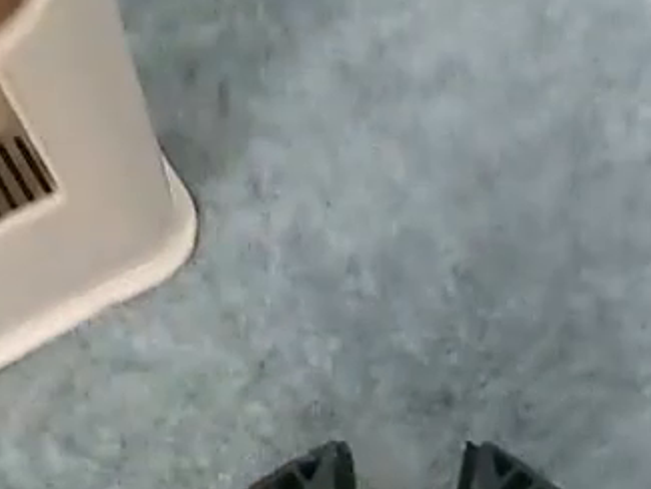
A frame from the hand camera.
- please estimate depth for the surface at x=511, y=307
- Its depth is about 9.3 inches.
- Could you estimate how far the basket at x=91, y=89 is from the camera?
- Looks like 6.7 inches.
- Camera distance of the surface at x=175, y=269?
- Roughly 9.4 inches.
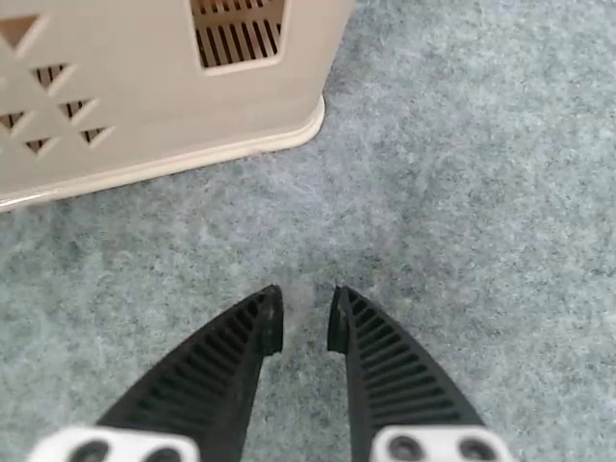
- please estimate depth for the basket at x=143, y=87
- Its depth is about 4.5 inches.
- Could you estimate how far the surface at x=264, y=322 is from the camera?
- Looks like 4.5 inches.
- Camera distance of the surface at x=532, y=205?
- Roughly 7.2 inches.
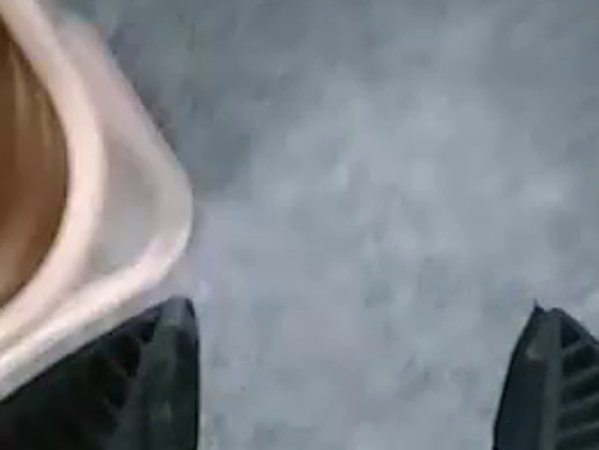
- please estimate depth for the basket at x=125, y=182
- Its depth is about 10.0 inches.
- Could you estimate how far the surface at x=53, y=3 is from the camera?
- Looks like 10.0 inches.
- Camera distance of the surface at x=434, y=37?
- Roughly 10.2 inches.
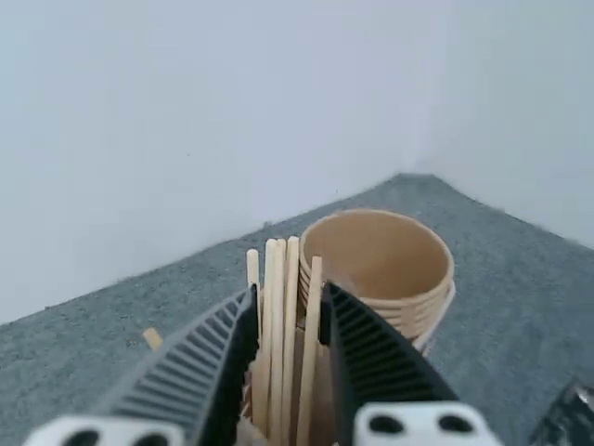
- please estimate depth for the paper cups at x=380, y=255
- Its depth is about 10.1 inches.
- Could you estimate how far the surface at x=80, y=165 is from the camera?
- Looks like 14.4 inches.
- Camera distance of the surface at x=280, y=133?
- Roughly 19.2 inches.
